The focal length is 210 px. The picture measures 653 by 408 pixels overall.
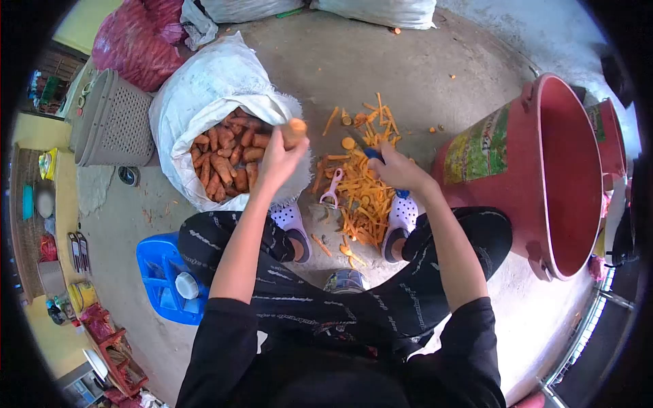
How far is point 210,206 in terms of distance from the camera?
24.24 inches

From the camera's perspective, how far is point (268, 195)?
339mm

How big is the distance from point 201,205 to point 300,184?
342 millimetres

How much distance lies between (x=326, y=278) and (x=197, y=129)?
0.678 m

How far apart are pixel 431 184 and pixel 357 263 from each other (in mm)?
499

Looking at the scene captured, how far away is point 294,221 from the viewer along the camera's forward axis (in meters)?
0.685

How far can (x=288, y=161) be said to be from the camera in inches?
14.28

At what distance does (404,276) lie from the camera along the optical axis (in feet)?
1.464

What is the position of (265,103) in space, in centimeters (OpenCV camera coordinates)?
(-18.5, -30.5, 55.4)

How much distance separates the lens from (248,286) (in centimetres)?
29.6

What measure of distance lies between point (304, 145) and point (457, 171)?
0.409 meters

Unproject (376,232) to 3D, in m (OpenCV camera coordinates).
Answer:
(0.171, 0.099, 0.720)

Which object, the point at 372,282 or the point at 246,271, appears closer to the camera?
the point at 246,271

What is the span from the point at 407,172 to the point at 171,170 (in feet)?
2.651

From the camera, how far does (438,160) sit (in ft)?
2.223

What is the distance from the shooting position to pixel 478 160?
0.377 m

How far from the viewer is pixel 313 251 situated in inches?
29.41

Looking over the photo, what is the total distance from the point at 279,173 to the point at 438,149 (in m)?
0.621

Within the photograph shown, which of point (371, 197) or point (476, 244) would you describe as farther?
point (371, 197)

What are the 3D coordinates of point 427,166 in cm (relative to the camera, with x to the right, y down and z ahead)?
(36.8, -14.2, 70.0)

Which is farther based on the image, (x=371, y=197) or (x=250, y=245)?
(x=371, y=197)
